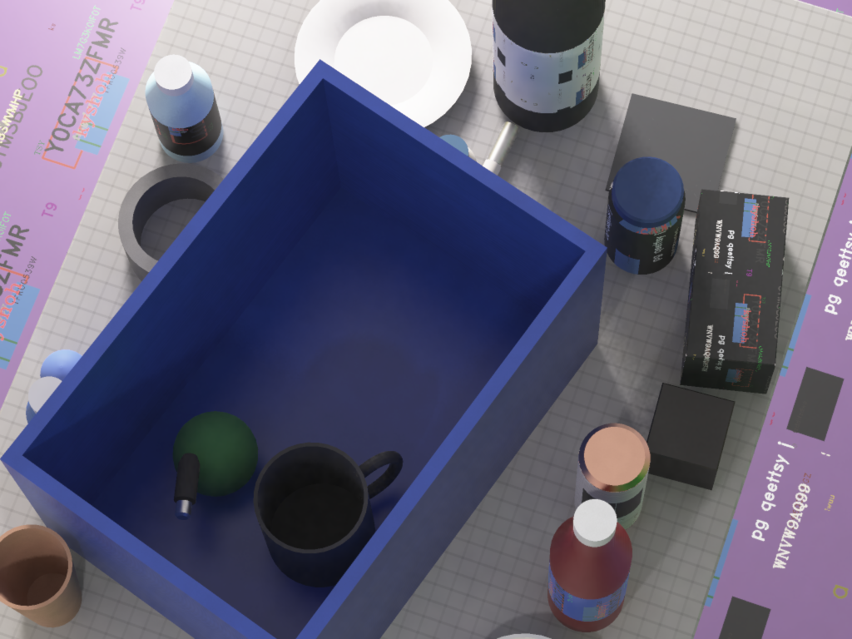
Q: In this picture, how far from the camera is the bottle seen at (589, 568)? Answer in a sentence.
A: That's 1.83 m.
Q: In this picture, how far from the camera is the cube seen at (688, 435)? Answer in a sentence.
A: That's 1.98 m.
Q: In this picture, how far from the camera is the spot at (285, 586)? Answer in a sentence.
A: That's 2.00 m.
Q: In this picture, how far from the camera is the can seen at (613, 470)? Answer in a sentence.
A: That's 1.89 m.
